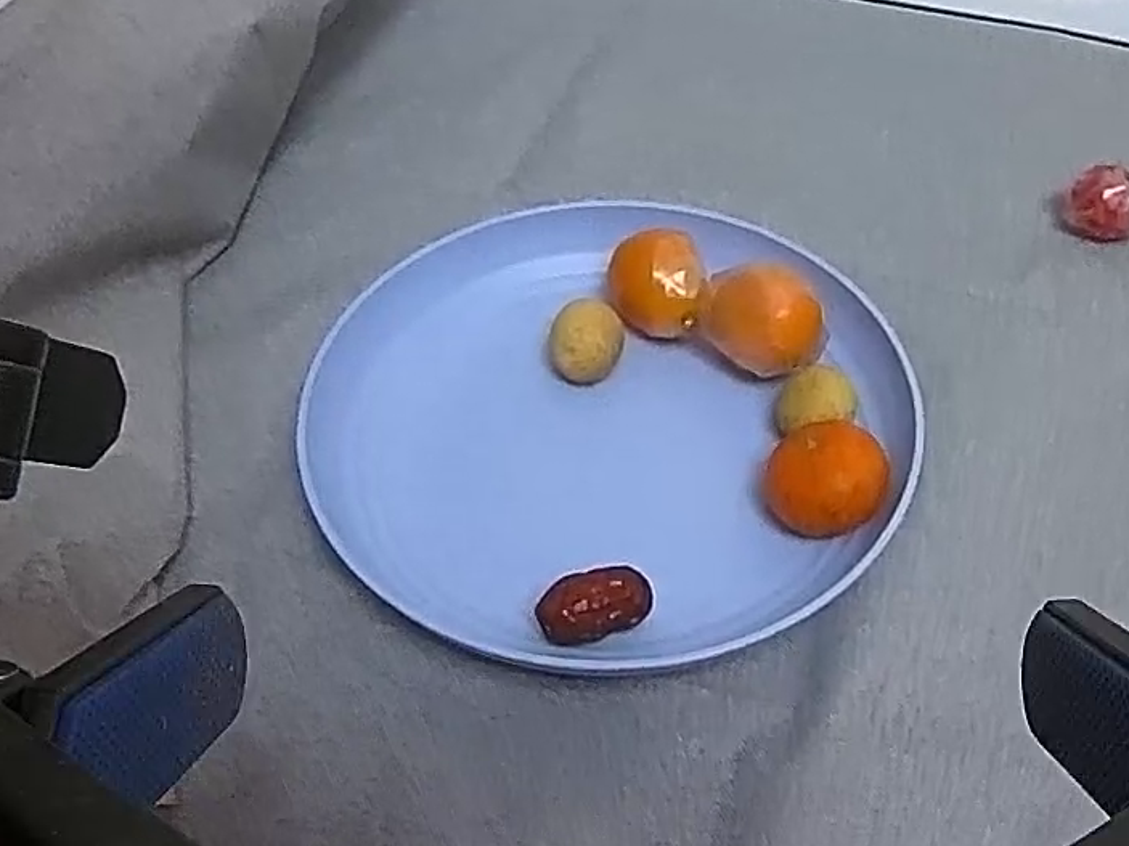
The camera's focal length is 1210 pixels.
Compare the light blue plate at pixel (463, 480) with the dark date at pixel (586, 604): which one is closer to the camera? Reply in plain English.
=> Between the light blue plate at pixel (463, 480) and the dark date at pixel (586, 604), the one that comes first in depth is the dark date.
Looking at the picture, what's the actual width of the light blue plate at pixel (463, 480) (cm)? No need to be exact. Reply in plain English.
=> The width of the light blue plate at pixel (463, 480) is 20 cm.
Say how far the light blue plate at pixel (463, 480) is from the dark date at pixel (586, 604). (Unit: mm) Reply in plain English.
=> Going straight from the light blue plate at pixel (463, 480) to the dark date at pixel (586, 604) covers 73 mm.
